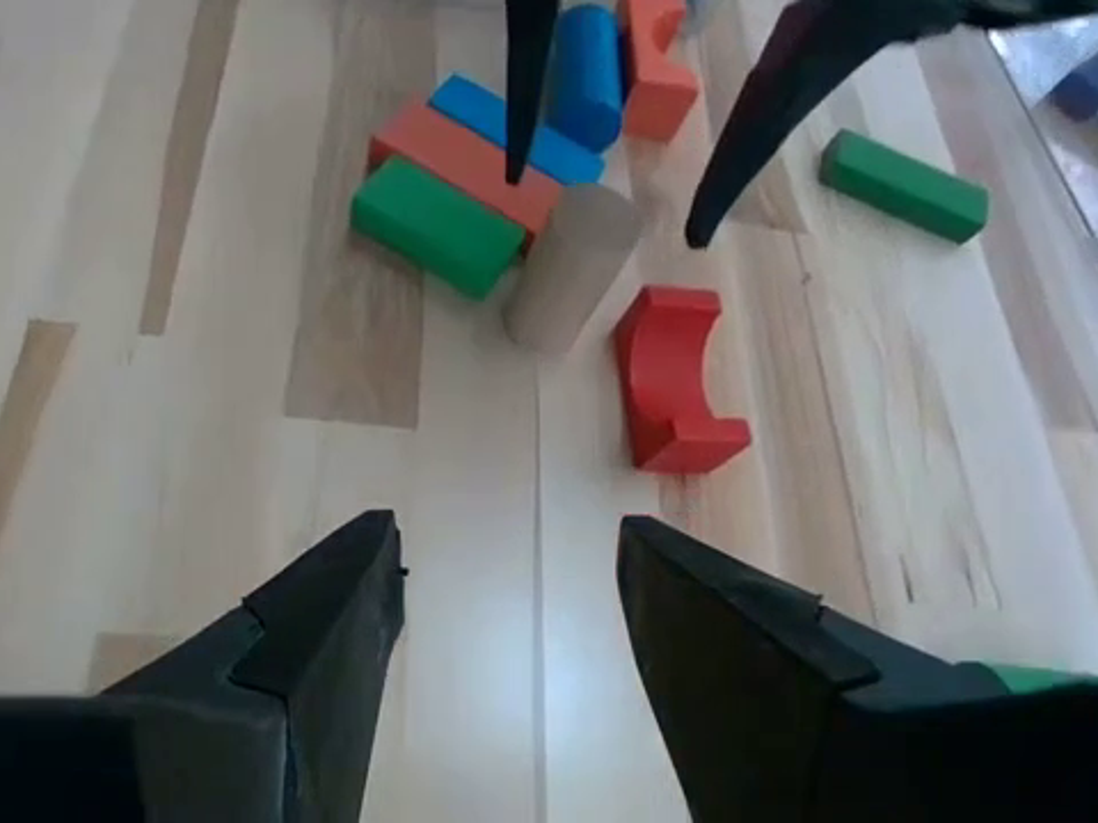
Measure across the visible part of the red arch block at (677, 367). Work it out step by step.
True size ≈ 6.7 cm
Opposite edges: (663, 286), (696, 473)
Size in the image = √((696 - 663)² + (473 - 286)²) = 190 px
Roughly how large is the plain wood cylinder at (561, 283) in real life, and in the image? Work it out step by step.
True size ≈ 6.4 cm
Opposite edges: (525, 347), (614, 193)
Size in the image = √((614 - 525)² + (347 - 193)²) = 178 px
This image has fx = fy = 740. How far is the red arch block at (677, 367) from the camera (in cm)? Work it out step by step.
Depth = focal length × true size / size in the image = 740 × 6.7 / 190 = 26.1 cm
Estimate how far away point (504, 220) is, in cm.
28.3
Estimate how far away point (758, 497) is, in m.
0.268
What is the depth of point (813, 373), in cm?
29.6
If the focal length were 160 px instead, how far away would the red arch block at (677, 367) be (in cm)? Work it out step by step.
Depth = focal length × true size / size in the image = 160 × 6.7 / 190 = 5.6 cm
